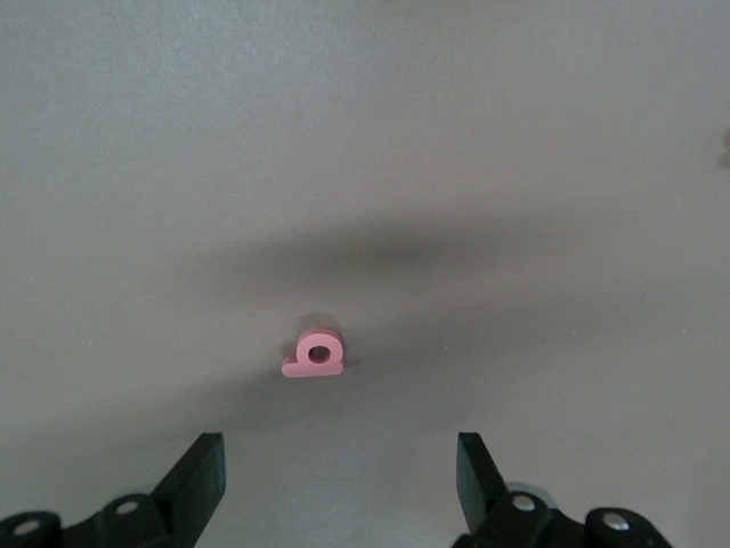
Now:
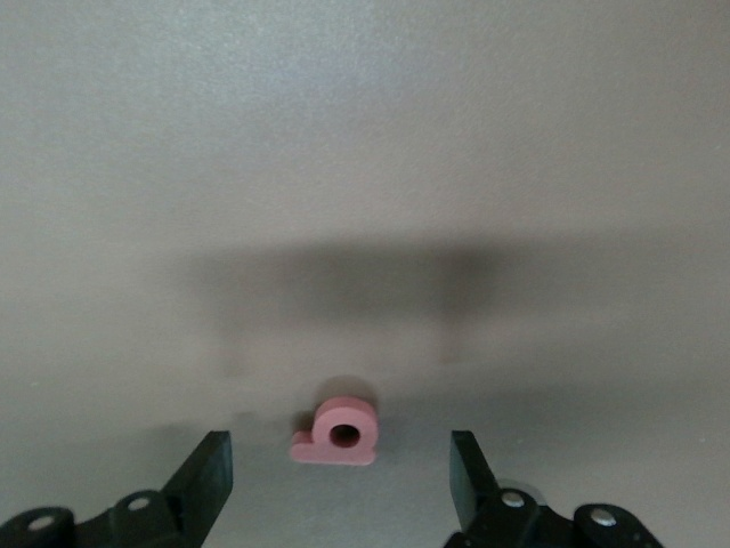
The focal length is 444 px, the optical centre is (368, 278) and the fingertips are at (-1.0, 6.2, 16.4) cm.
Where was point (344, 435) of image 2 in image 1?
[318, 354]
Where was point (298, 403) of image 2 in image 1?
[284, 336]
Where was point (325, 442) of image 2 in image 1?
[305, 360]
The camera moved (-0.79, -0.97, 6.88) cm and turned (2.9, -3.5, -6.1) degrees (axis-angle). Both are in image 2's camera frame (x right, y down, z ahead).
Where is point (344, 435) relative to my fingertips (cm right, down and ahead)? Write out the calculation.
Match in image 1: (318, 354)
Lens distortion: small
With the camera's turn undone = (318, 354) rotated by (-2.9, 3.5, 6.1) degrees = (336, 372)
Shift in y = 372 - 435 = -63 px
Pixels from centre = 372 - 278 = 94 px
Depth = (focal length × move down - pixels from centre × move ahead) / shift = (444 × (-0.97) - 94 × 6.88) / (-63) = (-430.68 - 646.72) / (-63) = -1077.4 / (-63) = 17.1 cm
Right of the camera = (x - centre x) × depth / focal length = (344 - 368) × 17.1 / 444 = -0.9 cm
Down from the camera = (y - centre y) × depth / focal length = (435 - 278) × 17.1 / 444 = 6.0 cm
From the fingertips = (right, down, depth) - fingertips = (-0.9, 6.0, 17.1) - (-1.0, 6.2, 16.4) = (0.1, -0.2, 0.7) cm
Between the fingers? maybe
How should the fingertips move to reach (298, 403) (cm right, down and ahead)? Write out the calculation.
Match in image 1: (284, 336)
Lens distortion: small
With the camera's turn undone = (284, 336) rotated by (-2.9, 3.5, 6.1) degrees = (304, 350)
Shift in y = 350 - 403 = -53 px
Pixels from centre = 350 - 278 = 72 px
Depth = (focal length × move down - pixels from centre × move ahead) / shift = (444 × (-0.97) - 72 × 6.88) / (-53) = (-430.68 - 495.36) / (-53) = -926.04 / (-53) = 17.5 cm
Right of the camera = (x - centre x) × depth / focal length = (298 - 368) × 17.5 / 444 = -2.8 cm
Down from the camera = (y - centre y) × depth / focal length = (403 - 278) × 17.5 / 444 = 4.9 cm
From the fingertips = (right, down, depth) - fingertips = (-2.8, 4.9, 17.5) - (-1.0, 6.2, 16.4) = (-1.8, -1.3, 1.1) cm
Between the fingers? maybe
